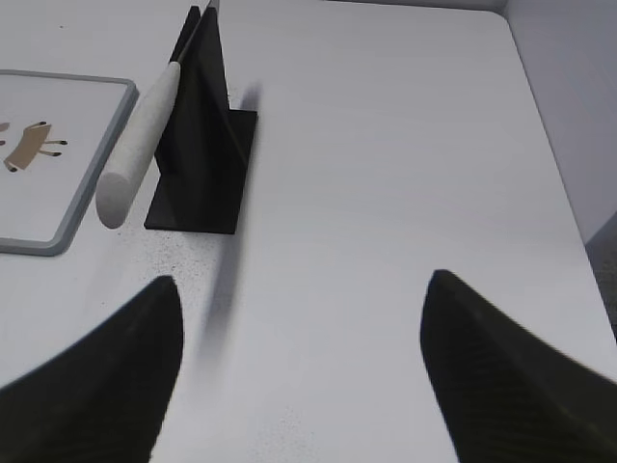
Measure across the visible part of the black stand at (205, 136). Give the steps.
Actual size ≈ 16.5 cm
Endpoints: (190, 230), (220, 49)
Size in the image = √((220 - 190)² + (230 - 49)²) = 183 px
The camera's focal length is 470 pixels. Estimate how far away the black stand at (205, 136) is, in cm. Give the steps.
Depth = focal length × actual size / size in the image = 470 × 16.5 / 183 = 42.4 cm
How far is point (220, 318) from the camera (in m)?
0.358
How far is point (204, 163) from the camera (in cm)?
39.4
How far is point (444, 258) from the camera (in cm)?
39.4
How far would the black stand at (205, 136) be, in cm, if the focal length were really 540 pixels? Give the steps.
Depth = focal length × actual size / size in the image = 540 × 16.5 / 183 = 48.7 cm
